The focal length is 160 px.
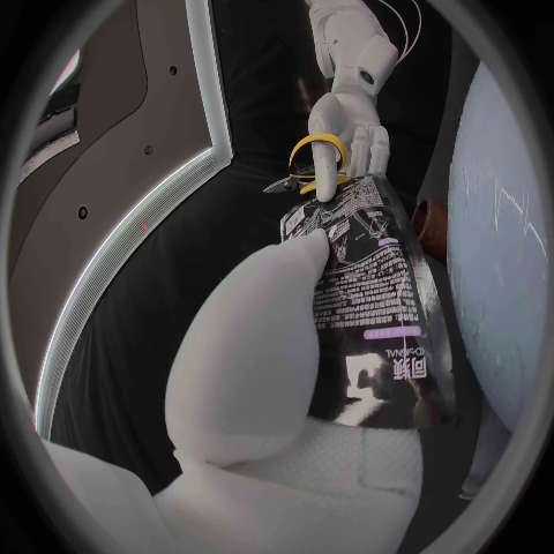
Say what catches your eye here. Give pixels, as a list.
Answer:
- scissors [321,139]
- balloon [508,254]
- packet [369,300]

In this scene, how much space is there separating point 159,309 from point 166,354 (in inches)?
8.38

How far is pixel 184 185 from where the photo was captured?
1069 millimetres

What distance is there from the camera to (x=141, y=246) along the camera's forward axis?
0.91 meters

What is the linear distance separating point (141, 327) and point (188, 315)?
313 mm

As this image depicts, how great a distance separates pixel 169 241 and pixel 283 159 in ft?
3.35

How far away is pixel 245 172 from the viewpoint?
1.24 m

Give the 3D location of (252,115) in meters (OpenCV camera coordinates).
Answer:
(-0.214, -1.039, 1.007)

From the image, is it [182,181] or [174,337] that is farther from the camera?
[182,181]

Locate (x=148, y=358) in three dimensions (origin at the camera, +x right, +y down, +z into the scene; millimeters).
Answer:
(-612, 306, 548)

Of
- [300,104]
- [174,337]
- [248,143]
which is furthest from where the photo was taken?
[248,143]

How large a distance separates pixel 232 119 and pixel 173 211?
81.7 cm

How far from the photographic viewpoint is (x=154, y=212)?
93.3 cm

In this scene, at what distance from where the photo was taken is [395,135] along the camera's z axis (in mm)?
632

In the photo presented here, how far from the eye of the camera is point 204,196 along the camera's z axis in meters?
1.12

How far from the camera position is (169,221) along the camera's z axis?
3.336 ft

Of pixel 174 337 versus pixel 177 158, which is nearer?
pixel 174 337

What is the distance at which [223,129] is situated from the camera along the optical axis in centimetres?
112.6
